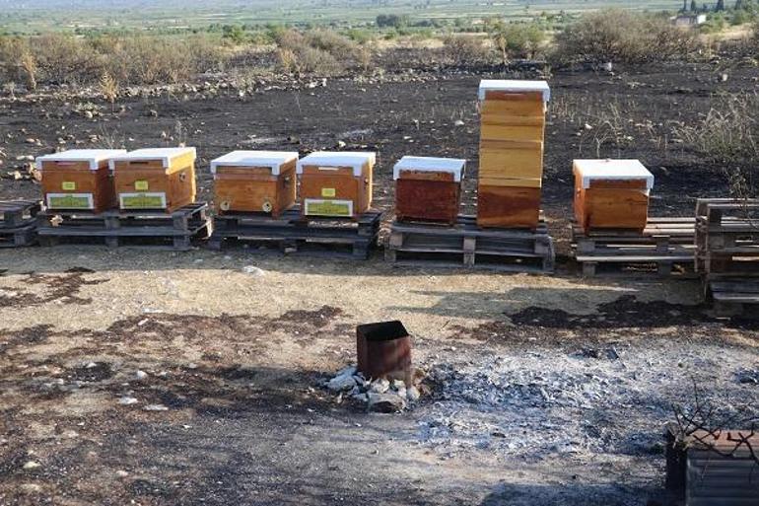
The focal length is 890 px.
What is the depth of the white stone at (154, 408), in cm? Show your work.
Endpoints: (143, 407), (168, 408)
Physical span: about 17.6 cm
Span in pixels = sqrt((168 - 143)^2 + (408 - 407)^2) = 25 px
Depth = focal length * physical span / span in pixels = 890 * 17.6 / 25 = 626.6 cm
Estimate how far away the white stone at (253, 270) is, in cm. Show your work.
Endpoints: (241, 269), (265, 273)
Physical span: about 26.4 cm
Span in pixels = sqrt((265 - 241)^2 + (273 - 269)^2) = 24 px
Depth = focal length * physical span / span in pixels = 890 * 26.4 / 24 = 979.0 cm
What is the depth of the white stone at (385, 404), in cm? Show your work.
Endpoints: (368, 404), (406, 404)
Physical span: about 27.2 cm
Span in pixels = 406 - 368 = 38 px
Depth = focal length * physical span / span in pixels = 890 * 27.2 / 38 = 637.1 cm
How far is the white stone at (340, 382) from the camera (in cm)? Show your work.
Endpoints: (325, 385), (355, 381)
Physical span: about 22.4 cm
Span in pixels = sqrt((355 - 325)^2 + (385 - 381)^2) = 30 px
Depth = focal length * physical span / span in pixels = 890 * 22.4 / 30 = 664.5 cm
